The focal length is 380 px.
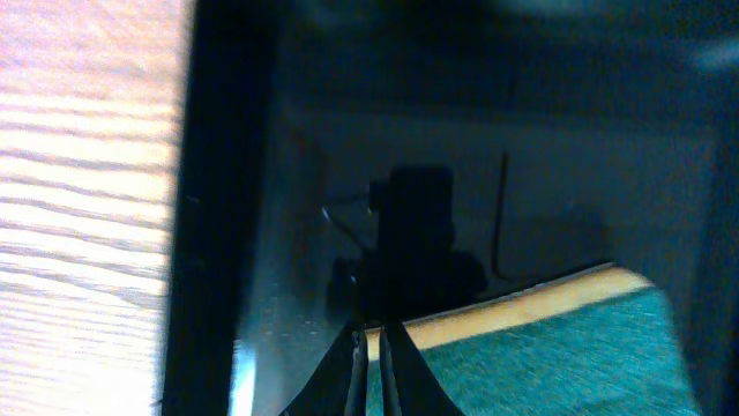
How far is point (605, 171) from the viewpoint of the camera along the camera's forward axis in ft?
0.425

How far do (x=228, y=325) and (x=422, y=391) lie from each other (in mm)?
93

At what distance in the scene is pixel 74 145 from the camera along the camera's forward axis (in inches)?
5.76

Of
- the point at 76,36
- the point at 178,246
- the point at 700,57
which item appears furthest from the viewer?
the point at 76,36

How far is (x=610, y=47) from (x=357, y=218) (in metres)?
0.105

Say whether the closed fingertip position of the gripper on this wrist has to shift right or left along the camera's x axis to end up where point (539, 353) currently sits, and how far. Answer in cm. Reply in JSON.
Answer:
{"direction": "right", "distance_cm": 5.6}

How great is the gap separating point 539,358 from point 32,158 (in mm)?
204

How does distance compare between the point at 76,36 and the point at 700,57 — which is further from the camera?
the point at 76,36

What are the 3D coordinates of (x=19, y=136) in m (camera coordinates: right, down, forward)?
(-0.141, -0.029, 0.148)

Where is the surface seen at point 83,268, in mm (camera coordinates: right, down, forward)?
(-115, 24, 147)

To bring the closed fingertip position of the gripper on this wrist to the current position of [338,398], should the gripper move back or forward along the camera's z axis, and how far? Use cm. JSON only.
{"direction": "back", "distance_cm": 3.7}

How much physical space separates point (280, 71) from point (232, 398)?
122mm

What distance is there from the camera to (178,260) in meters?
0.104

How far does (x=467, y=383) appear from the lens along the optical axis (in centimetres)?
12.2

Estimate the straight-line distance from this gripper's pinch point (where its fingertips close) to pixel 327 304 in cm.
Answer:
4.6

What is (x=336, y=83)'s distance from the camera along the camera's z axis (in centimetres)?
13.5

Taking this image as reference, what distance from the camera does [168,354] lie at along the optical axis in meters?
0.104

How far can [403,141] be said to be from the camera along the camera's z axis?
0.441 ft

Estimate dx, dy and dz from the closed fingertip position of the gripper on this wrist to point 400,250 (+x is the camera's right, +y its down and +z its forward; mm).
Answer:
(11, -19, 40)

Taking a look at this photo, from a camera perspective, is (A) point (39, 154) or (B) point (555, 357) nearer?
(B) point (555, 357)

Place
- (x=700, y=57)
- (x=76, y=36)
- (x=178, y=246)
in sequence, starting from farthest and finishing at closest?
(x=76, y=36)
(x=700, y=57)
(x=178, y=246)

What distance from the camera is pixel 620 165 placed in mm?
129

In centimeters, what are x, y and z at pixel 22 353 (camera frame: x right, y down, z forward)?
(-14.2, 5.8, 15.1)

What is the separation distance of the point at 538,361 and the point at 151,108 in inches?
6.57

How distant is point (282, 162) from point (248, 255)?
1.43 inches

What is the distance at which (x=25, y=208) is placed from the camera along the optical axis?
148 mm

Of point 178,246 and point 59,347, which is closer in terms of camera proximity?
point 178,246
